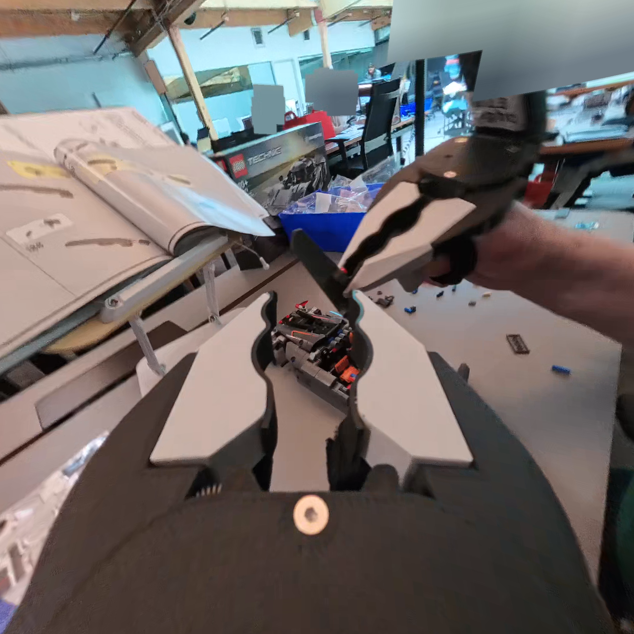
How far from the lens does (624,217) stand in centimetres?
55.8

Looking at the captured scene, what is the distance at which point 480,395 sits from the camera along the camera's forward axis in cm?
32.0

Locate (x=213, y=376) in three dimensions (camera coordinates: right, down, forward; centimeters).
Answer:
(-3.1, 1.8, 8.2)

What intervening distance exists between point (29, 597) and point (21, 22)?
786.9cm

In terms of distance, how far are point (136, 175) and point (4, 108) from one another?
749.3 centimetres

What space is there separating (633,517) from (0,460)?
711 millimetres

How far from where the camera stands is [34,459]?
1.215 feet

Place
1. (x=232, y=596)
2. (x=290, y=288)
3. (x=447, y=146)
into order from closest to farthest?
(x=232, y=596) < (x=447, y=146) < (x=290, y=288)

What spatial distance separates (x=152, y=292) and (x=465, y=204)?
1.114 feet

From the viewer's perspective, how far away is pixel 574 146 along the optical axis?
4.154 feet

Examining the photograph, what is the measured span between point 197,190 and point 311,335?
314 mm

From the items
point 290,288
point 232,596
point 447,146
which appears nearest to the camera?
point 232,596

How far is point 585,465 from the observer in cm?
24.7

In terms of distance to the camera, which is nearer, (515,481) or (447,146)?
(515,481)

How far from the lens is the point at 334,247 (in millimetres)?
701

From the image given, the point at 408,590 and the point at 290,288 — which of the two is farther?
the point at 290,288

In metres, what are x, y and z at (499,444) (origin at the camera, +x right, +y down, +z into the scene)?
(0.042, 0.030, 0.065)

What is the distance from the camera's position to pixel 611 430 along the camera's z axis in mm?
266

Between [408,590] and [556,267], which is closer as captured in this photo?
[408,590]

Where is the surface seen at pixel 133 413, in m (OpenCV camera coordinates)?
(-0.048, 0.025, 0.071)

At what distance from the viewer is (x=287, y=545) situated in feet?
0.146

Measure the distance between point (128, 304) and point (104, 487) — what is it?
0.308 metres

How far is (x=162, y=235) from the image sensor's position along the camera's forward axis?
0.345m
